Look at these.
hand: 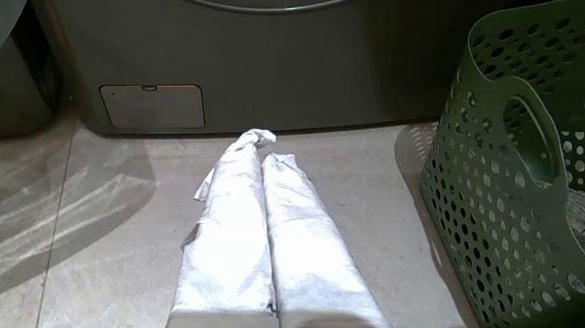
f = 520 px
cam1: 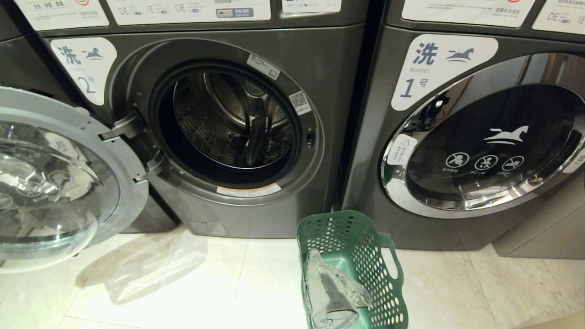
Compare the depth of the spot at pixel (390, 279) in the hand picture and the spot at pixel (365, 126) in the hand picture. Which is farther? The spot at pixel (365, 126) in the hand picture, it's more distant.
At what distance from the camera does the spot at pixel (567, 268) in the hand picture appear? It's 21.4 inches away.
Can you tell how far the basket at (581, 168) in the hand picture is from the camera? It's 33.7 inches away.
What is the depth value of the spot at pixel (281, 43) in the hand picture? Maybe 29.9 inches.
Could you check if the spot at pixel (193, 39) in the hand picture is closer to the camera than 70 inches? Yes.
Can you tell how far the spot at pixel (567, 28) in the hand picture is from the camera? Roughly 29.2 inches from the viewpoint.
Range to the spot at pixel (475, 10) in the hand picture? It's roughly 30.3 inches from the lens.
